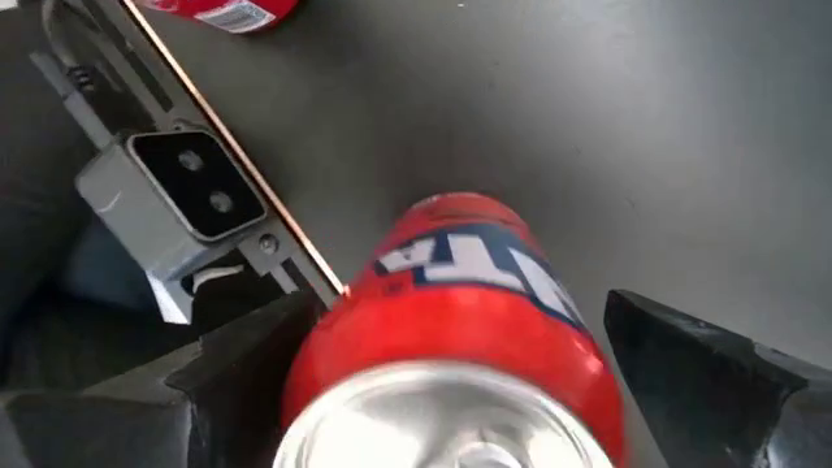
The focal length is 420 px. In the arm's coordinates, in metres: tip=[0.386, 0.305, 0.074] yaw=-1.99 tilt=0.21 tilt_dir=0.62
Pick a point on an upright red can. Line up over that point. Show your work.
Upright red can: at (447, 351)
Going straight down, the gripper lands at: (479, 237)
Gap right in the picture ≈ 0.001 m
Gap up in the picture ≈ 0.017 m, ignoring height (the point only appears below the landing spot because of the viewpoint)
Picture right, in the arm's axes = (cos(yaw), sin(yaw)) = (cos(-1.99), sin(-1.99)) = (-0.407, -0.913)
Picture up, in the arm's axes = (-sin(yaw), cos(yaw)) = (0.913, -0.407)
Move = gap right · picture right + gap up · picture up = 0.001 · (-0.407, -0.913) + 0.017 · (0.913, -0.407) = (0.015, -0.008) m
Target = tip + move = (0.386, 0.305) + (0.015, -0.008) = (0.401, 0.297) m
Distance to move = √(0.015² + (-0.008)²) = 0.017 m
Lined up already (within 0.02 m)? 0.017 < 0.02, so yes
